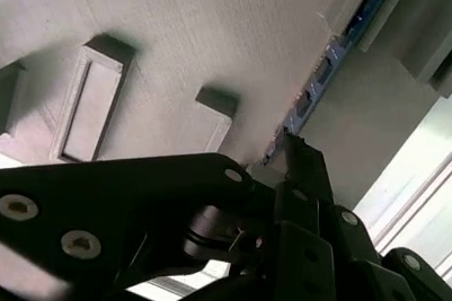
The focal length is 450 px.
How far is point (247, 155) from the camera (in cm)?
20.4
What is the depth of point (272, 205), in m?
0.122
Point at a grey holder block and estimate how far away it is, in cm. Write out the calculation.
Pixel: (105, 58)
Edge pixels: (69, 93), (113, 109)
Apparent size = sqrt((113 - 69)^2 + (109 - 93)^2) = 47 px
Real size: about 1.8 cm
Distance from the camera = focal length * real size / apparent size = 450 * 1.8 / 47 = 17.2 cm
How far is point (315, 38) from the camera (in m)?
0.175
